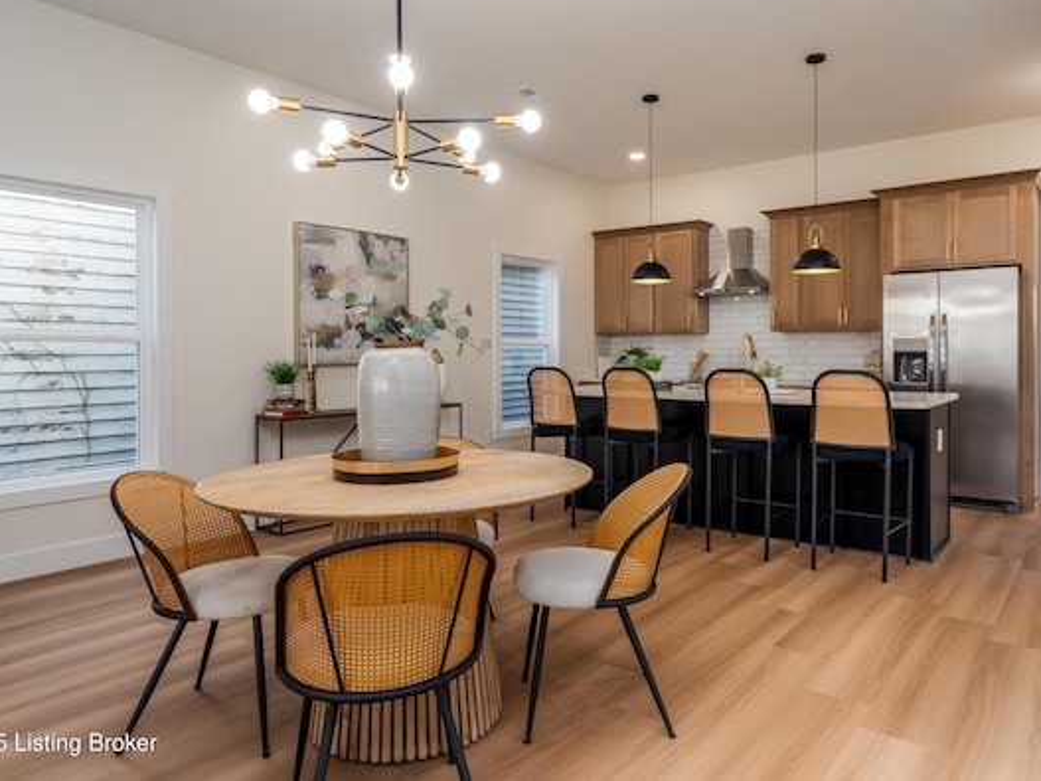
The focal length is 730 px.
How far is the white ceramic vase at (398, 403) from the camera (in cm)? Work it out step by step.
Endpoints: (398, 346), (398, 462)
True size: about 37.5 cm
Size in the image = 462 - 346 = 116 px
Distance = focal length * true size / size in the image = 730 * 37.5 / 116 = 236.0 cm
